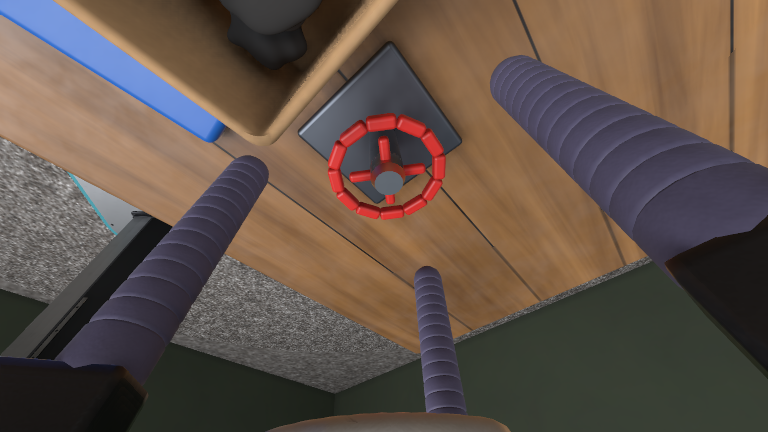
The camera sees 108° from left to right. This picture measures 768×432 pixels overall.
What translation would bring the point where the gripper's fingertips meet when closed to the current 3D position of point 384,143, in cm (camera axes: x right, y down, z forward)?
(-0.4, -3.9, 6.7)

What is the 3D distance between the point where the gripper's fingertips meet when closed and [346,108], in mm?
148

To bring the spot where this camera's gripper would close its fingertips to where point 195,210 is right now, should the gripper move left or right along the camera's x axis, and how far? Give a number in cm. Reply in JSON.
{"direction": "left", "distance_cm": 6.6}

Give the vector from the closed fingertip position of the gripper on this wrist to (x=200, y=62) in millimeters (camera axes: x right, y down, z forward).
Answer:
(-93, -59, -6)

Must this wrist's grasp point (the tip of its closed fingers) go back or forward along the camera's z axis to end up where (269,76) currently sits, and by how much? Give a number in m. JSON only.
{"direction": "forward", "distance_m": 0.043}

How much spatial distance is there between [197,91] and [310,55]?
13.3cm

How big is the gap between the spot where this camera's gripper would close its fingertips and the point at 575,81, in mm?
85

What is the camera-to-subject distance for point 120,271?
30.33 inches

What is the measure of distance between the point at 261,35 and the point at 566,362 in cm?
222.7

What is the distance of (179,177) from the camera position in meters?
0.300

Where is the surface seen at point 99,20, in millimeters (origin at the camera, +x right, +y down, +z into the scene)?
(-105, -72, 103)

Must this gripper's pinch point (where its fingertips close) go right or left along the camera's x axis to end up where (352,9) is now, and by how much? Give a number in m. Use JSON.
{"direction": "left", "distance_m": 0.028}

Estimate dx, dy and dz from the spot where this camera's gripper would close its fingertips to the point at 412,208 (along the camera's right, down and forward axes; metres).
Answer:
(0.021, 0.008, 0.107)

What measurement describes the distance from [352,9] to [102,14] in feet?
0.505

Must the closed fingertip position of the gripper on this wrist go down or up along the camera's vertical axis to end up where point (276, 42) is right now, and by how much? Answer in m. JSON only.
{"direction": "up", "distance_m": 0.080}

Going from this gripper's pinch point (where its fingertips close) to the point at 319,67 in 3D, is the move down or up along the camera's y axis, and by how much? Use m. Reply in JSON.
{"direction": "up", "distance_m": 0.049}

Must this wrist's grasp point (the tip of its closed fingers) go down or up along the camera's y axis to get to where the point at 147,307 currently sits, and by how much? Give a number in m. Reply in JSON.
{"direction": "down", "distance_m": 0.036}

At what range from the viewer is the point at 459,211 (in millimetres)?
356

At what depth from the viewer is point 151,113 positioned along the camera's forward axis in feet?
0.844

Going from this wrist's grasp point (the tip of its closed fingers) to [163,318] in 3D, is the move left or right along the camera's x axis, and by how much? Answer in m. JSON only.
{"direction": "left", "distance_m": 0.058}
